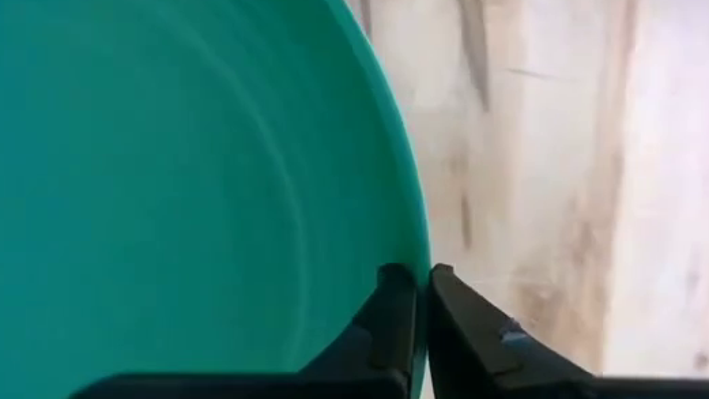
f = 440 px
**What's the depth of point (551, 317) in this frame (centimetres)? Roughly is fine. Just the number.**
18

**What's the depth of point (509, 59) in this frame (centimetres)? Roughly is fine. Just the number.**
16

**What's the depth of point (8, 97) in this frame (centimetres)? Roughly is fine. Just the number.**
14

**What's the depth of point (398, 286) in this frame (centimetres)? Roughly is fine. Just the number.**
9

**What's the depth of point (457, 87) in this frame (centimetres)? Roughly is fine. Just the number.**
16

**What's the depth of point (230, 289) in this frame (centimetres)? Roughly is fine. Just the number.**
15

